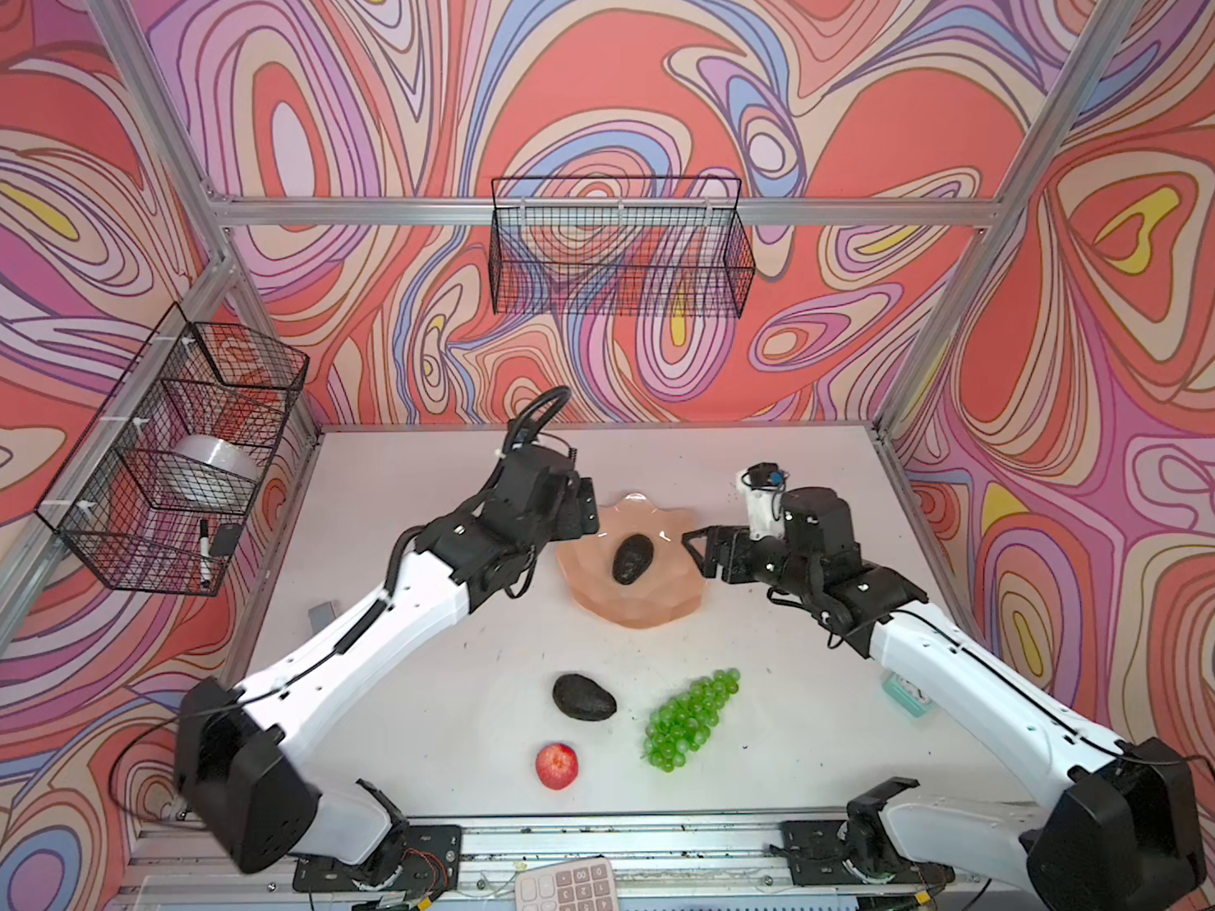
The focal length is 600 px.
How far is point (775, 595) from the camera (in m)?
0.716
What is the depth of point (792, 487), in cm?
114.9
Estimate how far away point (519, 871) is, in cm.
74.1
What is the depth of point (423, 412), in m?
1.247
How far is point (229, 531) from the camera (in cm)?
75.3
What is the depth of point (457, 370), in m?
1.174
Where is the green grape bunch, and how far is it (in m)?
(676, 730), 0.813 m
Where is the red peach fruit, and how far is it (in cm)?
(557, 764), 78.2 cm
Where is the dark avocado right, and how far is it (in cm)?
(581, 697), 83.0 cm
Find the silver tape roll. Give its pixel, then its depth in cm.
(211, 449), 75.7 cm
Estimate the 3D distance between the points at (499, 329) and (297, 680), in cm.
80.0
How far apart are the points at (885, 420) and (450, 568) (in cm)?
108.5
